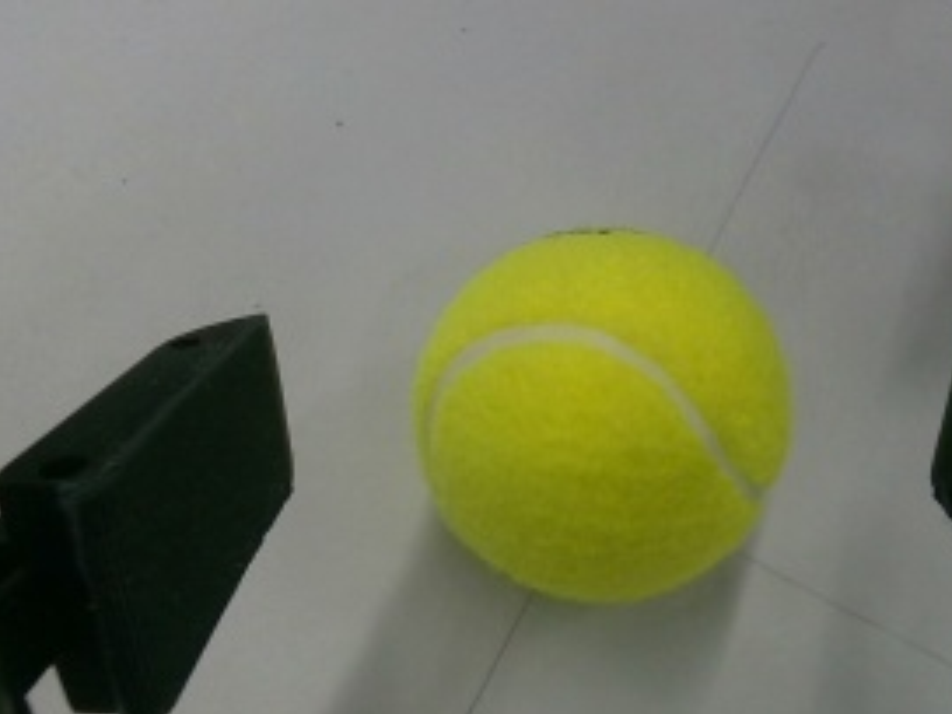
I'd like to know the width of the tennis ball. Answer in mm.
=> 62 mm
